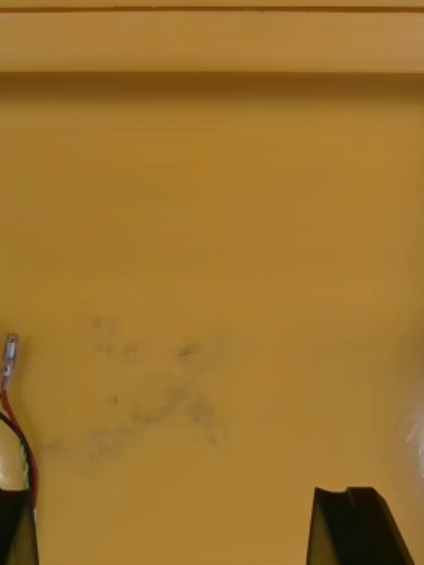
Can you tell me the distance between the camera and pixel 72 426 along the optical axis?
271 millimetres

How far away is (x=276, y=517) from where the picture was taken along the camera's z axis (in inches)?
11.46

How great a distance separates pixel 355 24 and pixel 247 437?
0.18 m

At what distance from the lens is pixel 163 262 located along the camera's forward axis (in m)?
0.24

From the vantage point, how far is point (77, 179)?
230 millimetres

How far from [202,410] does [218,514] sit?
53 mm

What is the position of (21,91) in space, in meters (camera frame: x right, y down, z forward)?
(-0.070, -0.070, 0.217)

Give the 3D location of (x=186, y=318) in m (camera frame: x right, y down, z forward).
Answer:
(-0.010, 0.014, 0.253)

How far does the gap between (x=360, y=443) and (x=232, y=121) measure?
0.15 m

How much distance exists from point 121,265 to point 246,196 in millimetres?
56

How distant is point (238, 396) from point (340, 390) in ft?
0.14

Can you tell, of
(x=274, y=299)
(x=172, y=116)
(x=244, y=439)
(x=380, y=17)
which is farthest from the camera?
(x=244, y=439)

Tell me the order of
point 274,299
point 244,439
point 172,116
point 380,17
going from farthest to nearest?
point 244,439
point 274,299
point 172,116
point 380,17

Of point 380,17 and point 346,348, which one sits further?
point 346,348

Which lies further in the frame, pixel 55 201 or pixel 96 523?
pixel 96 523

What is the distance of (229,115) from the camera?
223 millimetres

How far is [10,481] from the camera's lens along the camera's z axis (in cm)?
28.0

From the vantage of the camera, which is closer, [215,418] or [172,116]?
[172,116]

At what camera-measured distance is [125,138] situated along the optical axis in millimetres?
225

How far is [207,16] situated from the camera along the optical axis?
15.0cm

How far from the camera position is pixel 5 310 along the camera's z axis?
0.25m

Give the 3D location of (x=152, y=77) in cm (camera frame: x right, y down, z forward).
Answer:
(-2.2, -7.4, 21.7)

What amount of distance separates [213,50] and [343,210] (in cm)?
10.3
